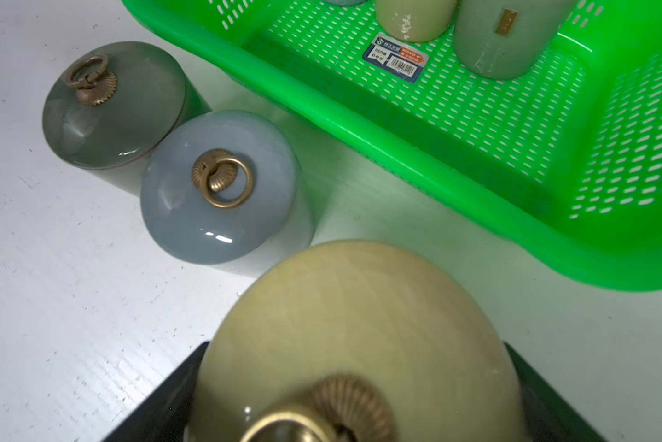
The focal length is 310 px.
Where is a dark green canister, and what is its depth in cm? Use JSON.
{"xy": [114, 108], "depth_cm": 16.7}
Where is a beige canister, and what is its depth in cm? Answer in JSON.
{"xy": [353, 317], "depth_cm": 7.3}
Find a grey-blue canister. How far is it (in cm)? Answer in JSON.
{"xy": [220, 188], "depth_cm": 14.8}
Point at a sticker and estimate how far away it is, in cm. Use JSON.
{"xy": [402, 57], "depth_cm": 28.7}
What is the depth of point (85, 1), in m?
0.322
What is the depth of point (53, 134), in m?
0.167
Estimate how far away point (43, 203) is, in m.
0.246
